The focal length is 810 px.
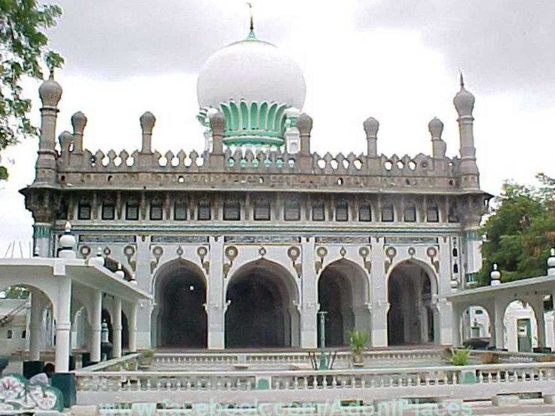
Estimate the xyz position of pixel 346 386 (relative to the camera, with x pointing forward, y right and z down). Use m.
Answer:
(14.23, 1.22, 3.14)

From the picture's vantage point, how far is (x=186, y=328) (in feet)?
111

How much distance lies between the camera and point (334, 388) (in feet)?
46.1

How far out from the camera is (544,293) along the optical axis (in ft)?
65.2

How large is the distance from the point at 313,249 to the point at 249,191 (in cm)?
318

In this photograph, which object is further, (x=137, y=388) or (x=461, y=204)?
(x=461, y=204)

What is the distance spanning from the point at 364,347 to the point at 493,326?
19.0 feet

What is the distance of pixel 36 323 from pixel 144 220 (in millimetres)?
12638

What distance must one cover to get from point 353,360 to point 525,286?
6.20 meters

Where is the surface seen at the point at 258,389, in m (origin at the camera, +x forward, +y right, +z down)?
(13.92, -0.33, 3.14)

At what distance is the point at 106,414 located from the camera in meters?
13.0

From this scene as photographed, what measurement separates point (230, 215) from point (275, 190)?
1.97 metres

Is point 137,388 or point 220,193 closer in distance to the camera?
point 137,388

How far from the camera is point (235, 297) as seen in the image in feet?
112

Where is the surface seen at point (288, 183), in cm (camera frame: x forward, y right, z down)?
(2954, 41, -91)

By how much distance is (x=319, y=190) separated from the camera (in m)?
29.3

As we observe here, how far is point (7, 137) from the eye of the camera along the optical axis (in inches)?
426

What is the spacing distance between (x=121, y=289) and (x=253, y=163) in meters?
11.4

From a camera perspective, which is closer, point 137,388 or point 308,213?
point 137,388

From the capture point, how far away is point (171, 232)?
29369 millimetres

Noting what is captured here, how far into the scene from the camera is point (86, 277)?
1510 cm

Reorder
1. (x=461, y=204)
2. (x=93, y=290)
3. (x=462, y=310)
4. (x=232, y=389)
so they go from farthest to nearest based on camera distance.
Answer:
(x=461, y=204) > (x=462, y=310) > (x=93, y=290) > (x=232, y=389)

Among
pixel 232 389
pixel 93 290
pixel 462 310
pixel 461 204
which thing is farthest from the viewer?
pixel 461 204
